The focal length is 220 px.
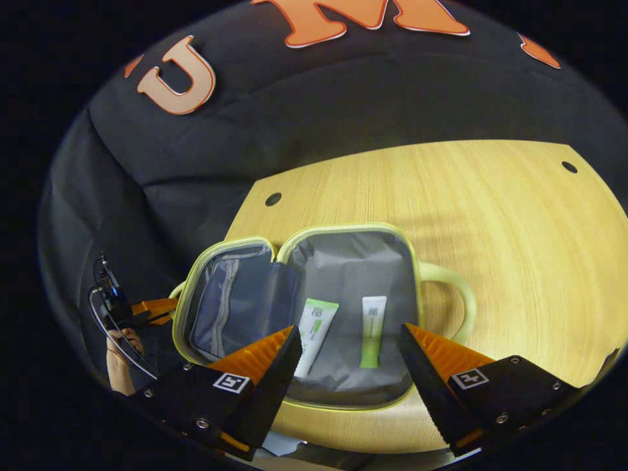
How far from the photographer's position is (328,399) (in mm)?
213

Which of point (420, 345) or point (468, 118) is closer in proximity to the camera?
point (420, 345)

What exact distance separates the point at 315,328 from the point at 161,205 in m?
0.819

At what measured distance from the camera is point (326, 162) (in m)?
0.618

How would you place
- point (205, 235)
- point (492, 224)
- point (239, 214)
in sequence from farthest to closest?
point (205, 235) → point (239, 214) → point (492, 224)

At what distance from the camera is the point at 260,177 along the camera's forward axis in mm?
724

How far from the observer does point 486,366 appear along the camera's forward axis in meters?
0.055

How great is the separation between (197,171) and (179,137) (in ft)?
0.562

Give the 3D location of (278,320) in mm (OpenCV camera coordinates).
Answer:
(-56, 141, 295)

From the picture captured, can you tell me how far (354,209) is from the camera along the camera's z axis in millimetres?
447

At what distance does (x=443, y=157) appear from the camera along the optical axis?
1.425 ft

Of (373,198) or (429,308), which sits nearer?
(429,308)

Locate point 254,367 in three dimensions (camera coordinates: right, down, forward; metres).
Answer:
(-0.034, 0.076, 0.089)

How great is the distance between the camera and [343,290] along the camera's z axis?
327mm

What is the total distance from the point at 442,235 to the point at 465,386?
325mm

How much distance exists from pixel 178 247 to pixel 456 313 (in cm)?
108.3

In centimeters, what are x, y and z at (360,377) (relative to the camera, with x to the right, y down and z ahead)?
(5.7, 21.5, 22.5)

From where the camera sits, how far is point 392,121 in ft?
1.462

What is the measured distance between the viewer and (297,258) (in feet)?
1.218

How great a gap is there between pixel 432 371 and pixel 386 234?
254 mm

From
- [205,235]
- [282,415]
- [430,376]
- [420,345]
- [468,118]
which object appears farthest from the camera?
[205,235]

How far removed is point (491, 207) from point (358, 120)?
378 millimetres

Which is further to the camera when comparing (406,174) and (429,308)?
(406,174)
